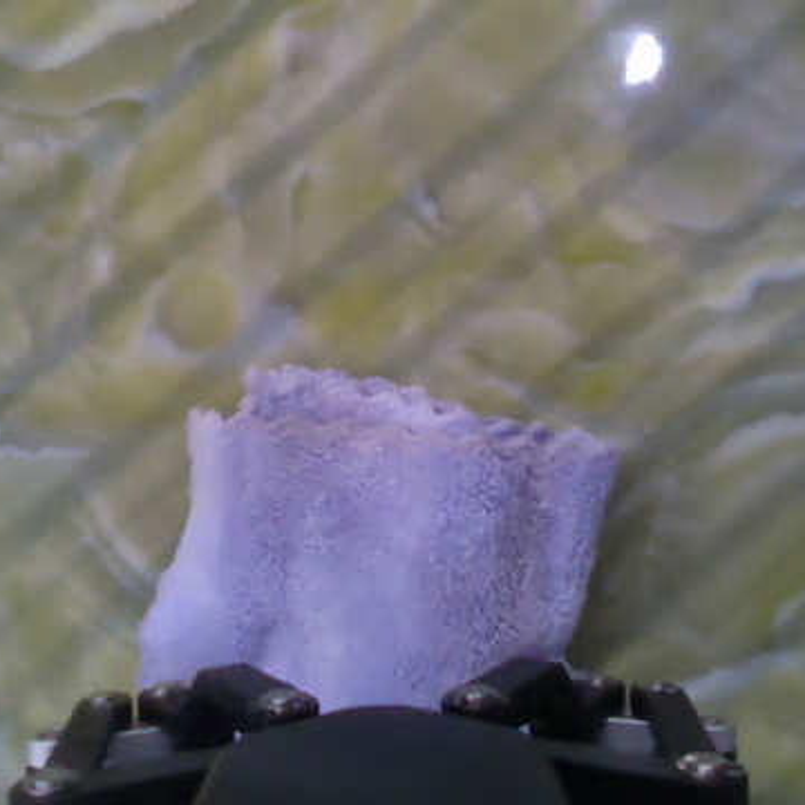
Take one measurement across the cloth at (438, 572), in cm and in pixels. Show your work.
Actual size ≈ 12.6 cm
Opposite edges: (190, 515), (580, 606)
Size in the image = √((580 − 190)² + (606 − 515)²) = 400 px
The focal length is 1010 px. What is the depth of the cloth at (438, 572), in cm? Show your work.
Depth = focal length × actual size / size in the image = 1010 × 12.6 / 400 = 31.8 cm
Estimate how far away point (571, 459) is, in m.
0.307
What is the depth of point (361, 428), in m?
0.315
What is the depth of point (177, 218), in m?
0.338
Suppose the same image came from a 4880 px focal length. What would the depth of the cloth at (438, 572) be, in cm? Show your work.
Depth = focal length × actual size / size in the image = 4880 × 12.6 / 400 = 153.7 cm
